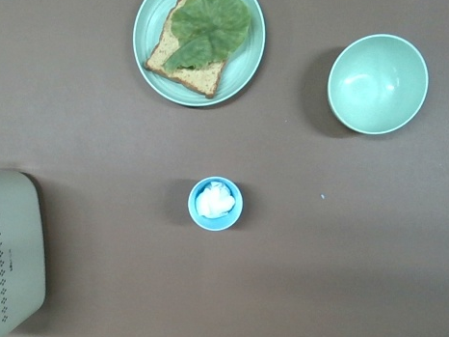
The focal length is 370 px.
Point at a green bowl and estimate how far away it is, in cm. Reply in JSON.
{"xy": [377, 83], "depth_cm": 55.6}
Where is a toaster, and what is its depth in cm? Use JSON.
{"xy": [9, 256], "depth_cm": 53.8}
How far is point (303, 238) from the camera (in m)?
0.612
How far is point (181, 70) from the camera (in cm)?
57.0
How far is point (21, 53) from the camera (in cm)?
61.1
